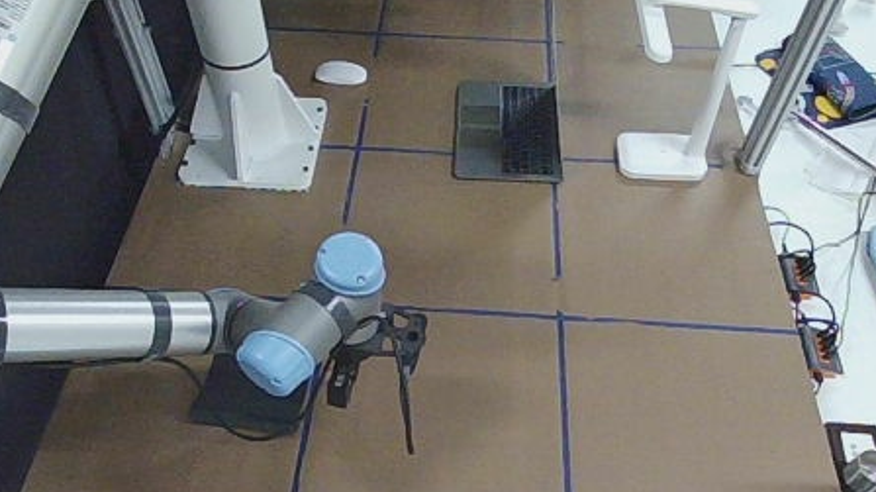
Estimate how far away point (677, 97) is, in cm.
158.0
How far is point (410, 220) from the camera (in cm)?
136.5
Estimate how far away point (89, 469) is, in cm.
107.9
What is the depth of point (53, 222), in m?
1.275
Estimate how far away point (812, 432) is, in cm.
111.5
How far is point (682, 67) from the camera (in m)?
1.634
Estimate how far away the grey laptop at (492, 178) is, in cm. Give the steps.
Endpoints: (455, 177), (528, 179)
Real span ≈ 14.4 cm
Apparent span = √((528 - 455)² + (179 - 177)²) = 73 px
Focal length ≈ 720 px
Depth = focal length · real span / apparent span = 720 · 14.4 / 73 = 142.0 cm
